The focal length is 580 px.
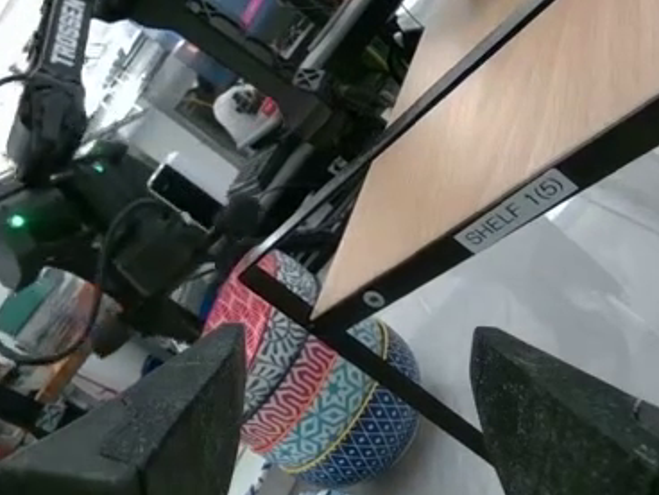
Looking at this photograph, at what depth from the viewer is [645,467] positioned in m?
0.061

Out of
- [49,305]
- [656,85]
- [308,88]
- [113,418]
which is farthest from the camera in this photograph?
[49,305]

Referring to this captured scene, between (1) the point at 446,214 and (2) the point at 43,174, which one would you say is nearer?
(1) the point at 446,214

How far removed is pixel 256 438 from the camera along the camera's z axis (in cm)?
38.3

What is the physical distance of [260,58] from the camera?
684mm

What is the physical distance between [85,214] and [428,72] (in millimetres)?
306

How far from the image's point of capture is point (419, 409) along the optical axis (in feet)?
0.859

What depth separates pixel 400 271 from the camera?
0.689ft

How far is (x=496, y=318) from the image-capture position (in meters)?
0.386

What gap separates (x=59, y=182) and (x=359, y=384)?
29.7cm

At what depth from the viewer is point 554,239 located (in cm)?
38.4

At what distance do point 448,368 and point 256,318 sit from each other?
0.432 ft

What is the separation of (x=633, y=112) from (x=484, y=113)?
0.078 m

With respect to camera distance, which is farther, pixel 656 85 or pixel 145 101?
pixel 145 101

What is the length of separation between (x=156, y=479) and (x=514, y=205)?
140 mm

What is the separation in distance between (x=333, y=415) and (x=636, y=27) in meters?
0.272

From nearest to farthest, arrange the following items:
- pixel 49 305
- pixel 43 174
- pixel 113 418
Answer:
pixel 113 418
pixel 43 174
pixel 49 305

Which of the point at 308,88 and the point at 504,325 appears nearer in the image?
the point at 504,325

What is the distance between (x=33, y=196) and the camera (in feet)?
1.480

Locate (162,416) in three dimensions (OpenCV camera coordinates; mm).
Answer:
(-20, 20, 69)

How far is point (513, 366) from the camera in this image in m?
0.088

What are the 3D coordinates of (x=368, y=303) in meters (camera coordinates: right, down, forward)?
(0.015, 0.022, 0.226)

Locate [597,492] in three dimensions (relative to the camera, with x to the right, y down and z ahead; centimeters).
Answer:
(3.1, 2.9, 6.9)
